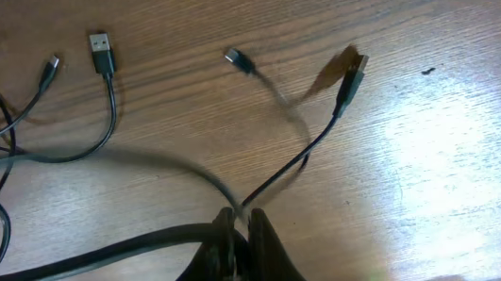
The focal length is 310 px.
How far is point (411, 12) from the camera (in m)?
0.22
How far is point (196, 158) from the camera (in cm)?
27.4
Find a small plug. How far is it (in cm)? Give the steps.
Pixel: (354, 76)
Edge pixels: (335, 116), (363, 56)
Span in pixels = √((363 − 335)² + (116 − 56)²) = 66 px
True span ≈ 5.2 cm
Depth = focal length × true span ÷ span in pixels = 310 × 5.2 ÷ 66 = 24.4 cm
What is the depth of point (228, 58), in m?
0.24
